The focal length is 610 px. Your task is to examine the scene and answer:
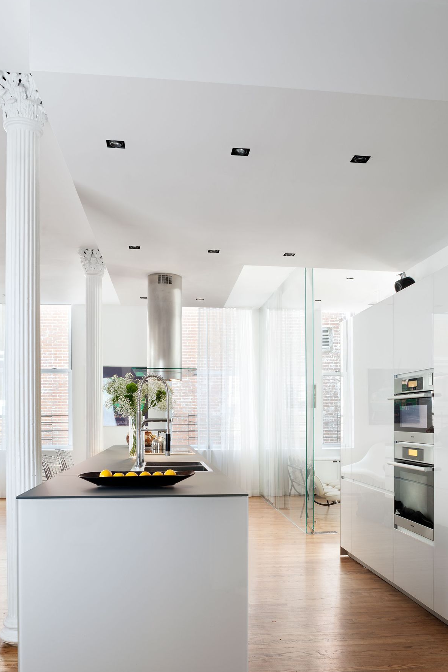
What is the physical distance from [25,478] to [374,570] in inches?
110

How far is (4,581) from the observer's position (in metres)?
4.52

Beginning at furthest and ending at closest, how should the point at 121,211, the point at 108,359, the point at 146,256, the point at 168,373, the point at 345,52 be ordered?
the point at 108,359 > the point at 168,373 > the point at 146,256 > the point at 121,211 > the point at 345,52

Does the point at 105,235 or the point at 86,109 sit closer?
the point at 86,109

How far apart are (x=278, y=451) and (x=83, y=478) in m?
5.22

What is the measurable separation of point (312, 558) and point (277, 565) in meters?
0.40

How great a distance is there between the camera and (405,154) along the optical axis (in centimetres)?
294

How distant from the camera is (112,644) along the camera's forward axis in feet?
8.42

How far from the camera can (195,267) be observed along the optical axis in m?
5.54

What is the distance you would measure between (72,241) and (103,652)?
4450 millimetres

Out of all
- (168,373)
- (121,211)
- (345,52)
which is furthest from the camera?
(168,373)

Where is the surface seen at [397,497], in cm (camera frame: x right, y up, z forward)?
(122, -113, 423)

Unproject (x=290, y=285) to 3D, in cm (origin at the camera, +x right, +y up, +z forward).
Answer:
(79, 59, 716)

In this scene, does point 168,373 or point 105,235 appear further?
point 168,373

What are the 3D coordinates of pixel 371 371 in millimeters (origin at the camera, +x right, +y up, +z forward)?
(1182, -287, 4854)

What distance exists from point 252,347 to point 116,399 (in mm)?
4330

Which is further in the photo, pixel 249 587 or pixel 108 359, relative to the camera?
pixel 108 359

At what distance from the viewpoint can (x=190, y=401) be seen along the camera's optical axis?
9.12m

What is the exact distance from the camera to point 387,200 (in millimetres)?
3577

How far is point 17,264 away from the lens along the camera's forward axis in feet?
10.7

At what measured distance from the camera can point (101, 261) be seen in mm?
6790

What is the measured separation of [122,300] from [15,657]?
478 centimetres

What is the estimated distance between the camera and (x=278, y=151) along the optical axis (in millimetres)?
2926
